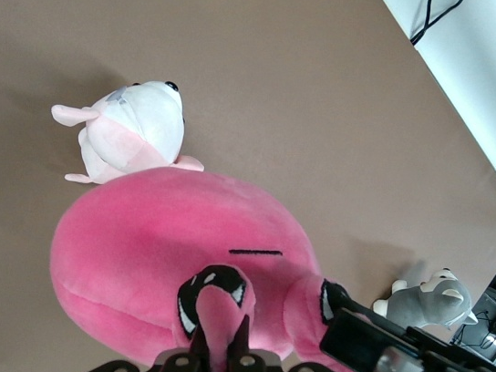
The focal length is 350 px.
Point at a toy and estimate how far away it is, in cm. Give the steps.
Position in the image: (180, 239)
Opposite edges: (59, 302), (319, 270)
Apparent size = √((319 - 59)² + (302 - 270)²) = 262 px
Actual size ≈ 15.1 cm
Distance = focal length · actual size / apparent size = 350 · 15.1 / 262 = 20.2 cm
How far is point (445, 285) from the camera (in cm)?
79.3
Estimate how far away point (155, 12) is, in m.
0.478
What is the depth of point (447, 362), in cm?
17.5
